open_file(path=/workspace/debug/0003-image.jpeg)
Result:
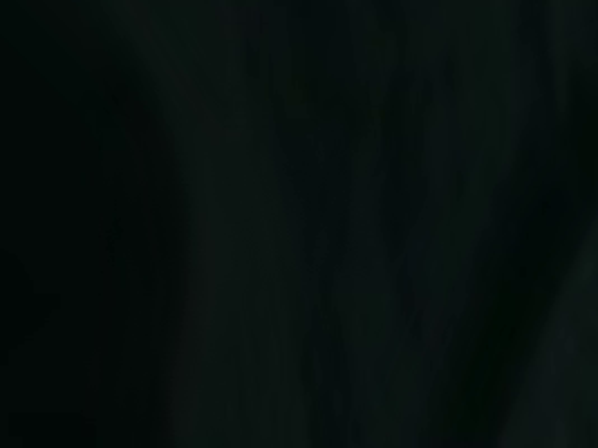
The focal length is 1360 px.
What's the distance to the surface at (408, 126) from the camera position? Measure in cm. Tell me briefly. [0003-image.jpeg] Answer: Depth: 27.6 centimetres.
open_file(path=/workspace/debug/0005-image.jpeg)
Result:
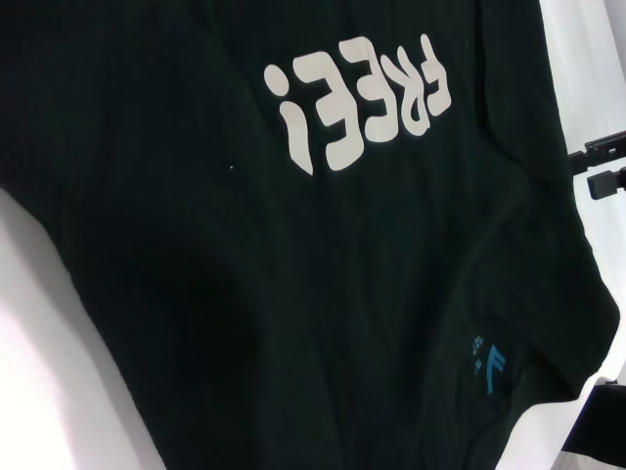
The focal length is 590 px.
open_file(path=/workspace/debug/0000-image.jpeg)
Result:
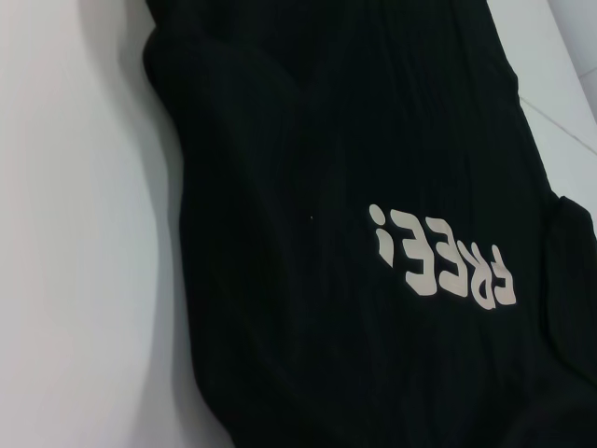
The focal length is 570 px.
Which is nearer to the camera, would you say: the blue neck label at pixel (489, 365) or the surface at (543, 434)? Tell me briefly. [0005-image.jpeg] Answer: That's the blue neck label at pixel (489, 365).
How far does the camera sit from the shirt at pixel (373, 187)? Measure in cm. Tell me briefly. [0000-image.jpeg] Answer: 33.0 centimetres or so.
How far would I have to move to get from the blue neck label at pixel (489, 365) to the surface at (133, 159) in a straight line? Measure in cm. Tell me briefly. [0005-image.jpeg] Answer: roughly 24.5 centimetres
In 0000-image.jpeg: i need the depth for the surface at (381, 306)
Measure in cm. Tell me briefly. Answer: Somewhere near 28.6 centimetres.
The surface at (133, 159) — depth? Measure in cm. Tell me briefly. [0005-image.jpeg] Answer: 16.6 centimetres.
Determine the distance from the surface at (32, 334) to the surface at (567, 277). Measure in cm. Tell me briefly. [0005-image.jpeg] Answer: Approximately 36.5 centimetres.
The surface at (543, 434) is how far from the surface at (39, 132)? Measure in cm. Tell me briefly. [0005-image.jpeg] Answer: Roughly 35.9 centimetres.
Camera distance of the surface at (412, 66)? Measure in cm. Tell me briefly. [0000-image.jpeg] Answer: 42.9 centimetres from the camera.
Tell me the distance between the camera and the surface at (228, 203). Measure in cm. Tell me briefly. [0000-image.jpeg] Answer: 21.6 centimetres or so.
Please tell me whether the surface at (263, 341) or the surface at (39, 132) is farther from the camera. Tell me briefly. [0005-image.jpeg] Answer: I think the surface at (263, 341).
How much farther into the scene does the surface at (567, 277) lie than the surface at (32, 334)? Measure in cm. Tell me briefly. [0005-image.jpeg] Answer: Estimated 26.2 centimetres.
